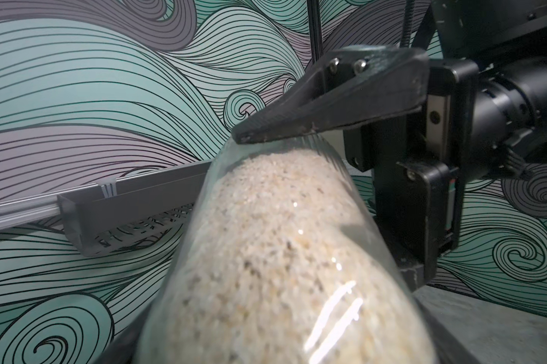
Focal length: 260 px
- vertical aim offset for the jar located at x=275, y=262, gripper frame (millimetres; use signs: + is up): 38
